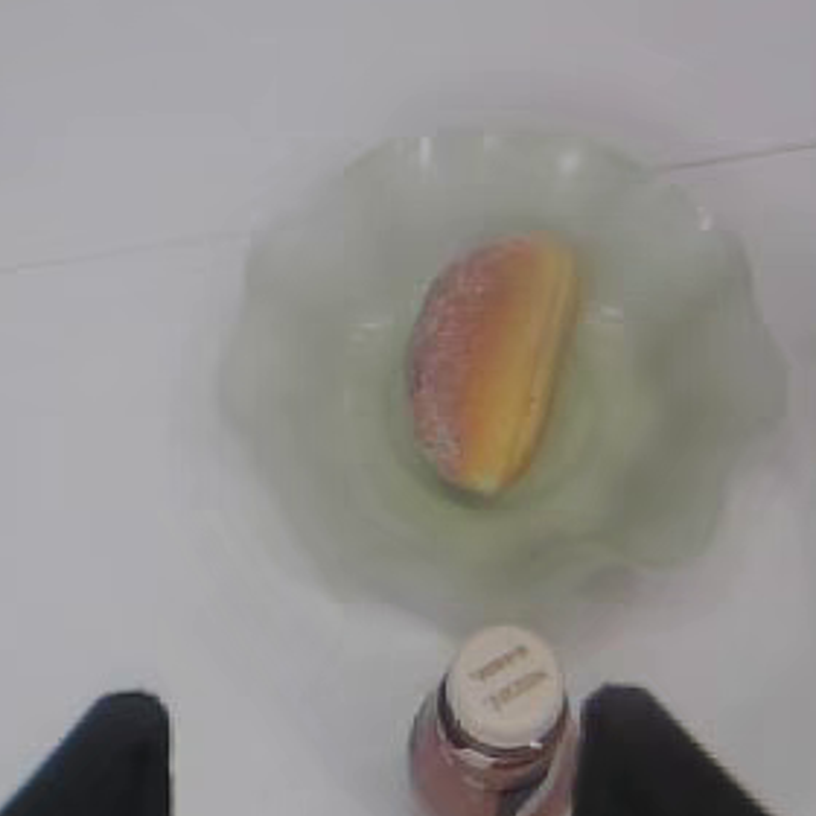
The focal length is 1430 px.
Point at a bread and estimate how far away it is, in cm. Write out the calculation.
Location: (491, 333)
Opposite edges: (452, 484), (515, 239)
Size in pixels = √((515 − 452)² + (484 − 239)²) = 253 px
Actual size ≈ 10.6 cm
Depth = focal length × actual size ÷ size in pixels = 1430 × 10.6 ÷ 253 = 59.9 cm
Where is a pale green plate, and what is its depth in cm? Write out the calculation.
Location: (671, 383)
Opposite edges: (257, 458), (746, 270)
Size in pixels = √((746 − 257)² + (458 − 270)²) = 524 px
Actual size ≈ 21.0 cm
Depth = focal length × actual size ÷ size in pixels = 1430 × 21.0 ÷ 524 = 57.3 cm
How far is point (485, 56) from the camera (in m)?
0.694
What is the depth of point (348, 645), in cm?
56.7
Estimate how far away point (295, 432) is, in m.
0.575
